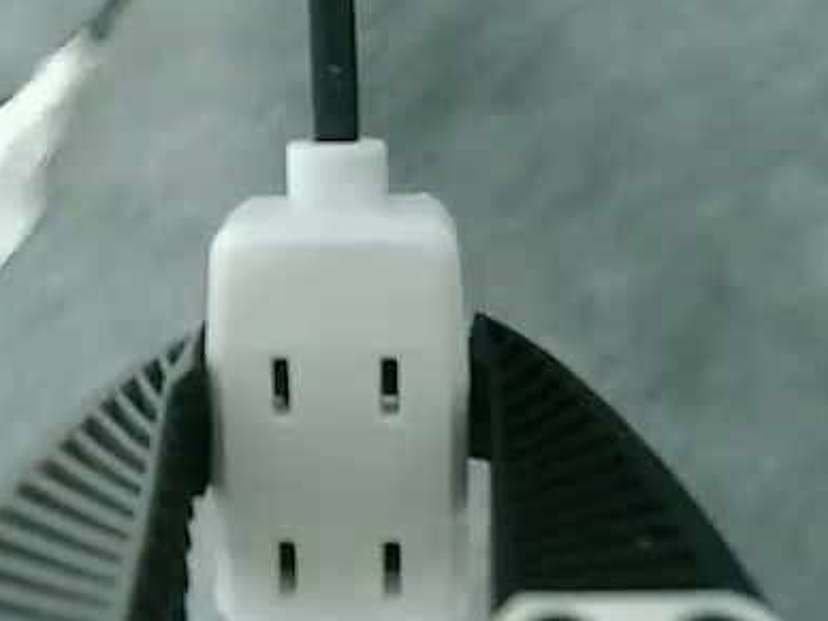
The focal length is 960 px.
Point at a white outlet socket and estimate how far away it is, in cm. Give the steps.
Location: (336, 397)
Edges: (209, 383), (467, 387)
Apparent span = √((467 − 209)² + (387 − 383)²) = 258 px
True span ≈ 3.2 cm
Depth = focal length × true span / apparent span = 960 × 3.2 / 258 = 11.9 cm
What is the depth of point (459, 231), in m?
0.191
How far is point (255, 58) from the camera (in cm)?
19.8
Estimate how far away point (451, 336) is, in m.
0.117
